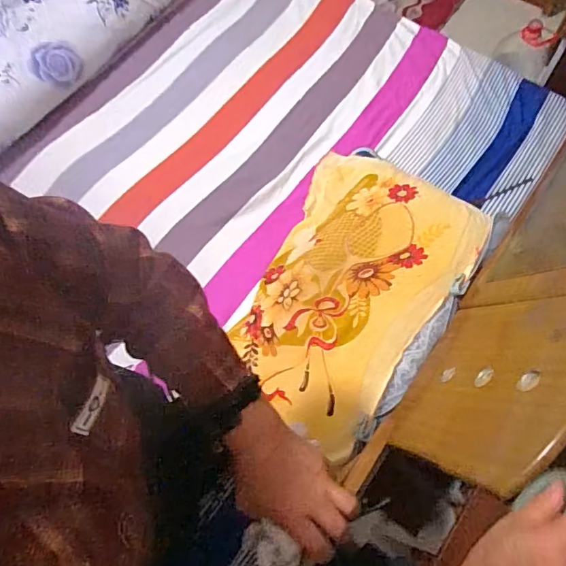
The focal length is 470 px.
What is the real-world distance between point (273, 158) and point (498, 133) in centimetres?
59.8

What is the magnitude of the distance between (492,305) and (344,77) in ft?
2.633

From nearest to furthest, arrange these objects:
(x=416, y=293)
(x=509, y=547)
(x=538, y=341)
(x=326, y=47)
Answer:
(x=509, y=547) < (x=538, y=341) < (x=416, y=293) < (x=326, y=47)

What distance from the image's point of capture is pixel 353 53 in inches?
52.62

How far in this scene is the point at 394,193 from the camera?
3.303 ft

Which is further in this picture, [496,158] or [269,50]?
[269,50]

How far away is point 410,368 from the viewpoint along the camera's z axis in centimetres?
88.0

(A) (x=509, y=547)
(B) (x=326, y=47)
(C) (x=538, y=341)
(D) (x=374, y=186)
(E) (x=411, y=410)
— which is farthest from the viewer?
(B) (x=326, y=47)

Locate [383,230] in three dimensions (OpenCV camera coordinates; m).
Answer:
(0.207, -0.109, 0.961)

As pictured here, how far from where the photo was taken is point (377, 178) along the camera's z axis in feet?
3.433

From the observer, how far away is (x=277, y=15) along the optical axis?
144.6 centimetres

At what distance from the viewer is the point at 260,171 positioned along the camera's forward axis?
1.203 metres

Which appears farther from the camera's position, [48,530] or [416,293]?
[416,293]

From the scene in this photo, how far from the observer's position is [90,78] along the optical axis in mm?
1253

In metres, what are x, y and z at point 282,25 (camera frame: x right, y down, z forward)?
(-0.001, -0.768, 1.392)

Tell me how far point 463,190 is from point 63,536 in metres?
1.137

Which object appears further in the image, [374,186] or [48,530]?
[374,186]

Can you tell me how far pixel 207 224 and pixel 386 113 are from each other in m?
0.562

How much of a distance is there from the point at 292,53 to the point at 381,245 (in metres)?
0.734

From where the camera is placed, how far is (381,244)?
37.35 inches

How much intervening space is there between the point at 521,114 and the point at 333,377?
0.921 m

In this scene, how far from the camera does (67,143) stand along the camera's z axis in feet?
4.168

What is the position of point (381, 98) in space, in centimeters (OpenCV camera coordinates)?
(26.5, -49.3, 125.1)
